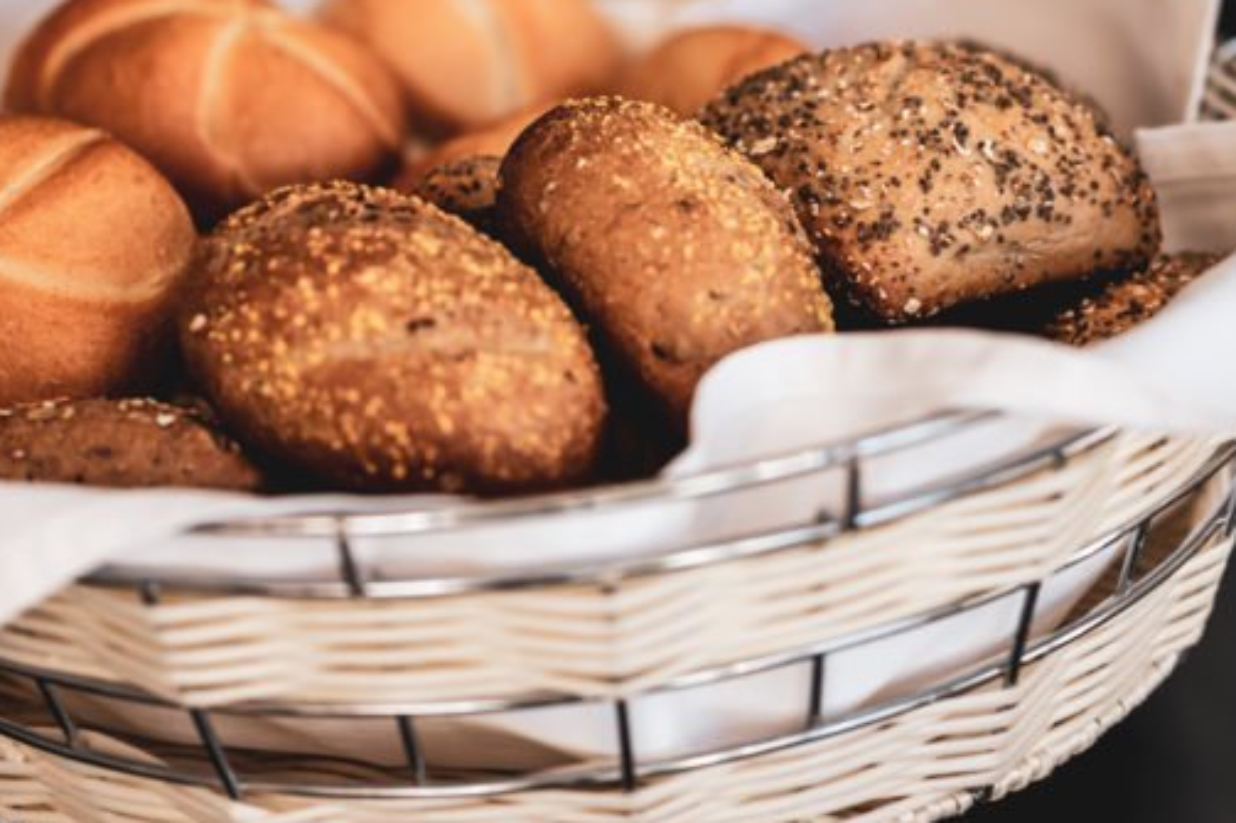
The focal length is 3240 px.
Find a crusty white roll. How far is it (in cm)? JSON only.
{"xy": [215, 87], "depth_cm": 75.3}
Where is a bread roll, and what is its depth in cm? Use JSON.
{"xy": [939, 170], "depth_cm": 68.5}
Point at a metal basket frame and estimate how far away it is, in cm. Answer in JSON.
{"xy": [839, 472], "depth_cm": 59.6}
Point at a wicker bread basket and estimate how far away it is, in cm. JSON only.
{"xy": [627, 657], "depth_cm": 58.9}
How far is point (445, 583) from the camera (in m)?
0.57
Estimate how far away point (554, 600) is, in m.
0.58
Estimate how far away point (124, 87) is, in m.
0.75
